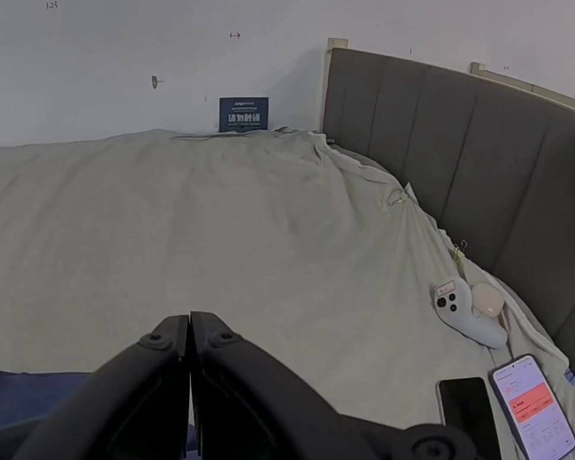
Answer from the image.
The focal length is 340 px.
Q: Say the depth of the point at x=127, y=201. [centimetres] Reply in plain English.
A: It's about 62.7 cm away.
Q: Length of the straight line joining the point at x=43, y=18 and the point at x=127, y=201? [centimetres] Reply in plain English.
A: They're about 74.3 cm apart.
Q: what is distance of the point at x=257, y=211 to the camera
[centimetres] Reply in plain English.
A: The camera is 65.3 cm from the point at x=257, y=211.
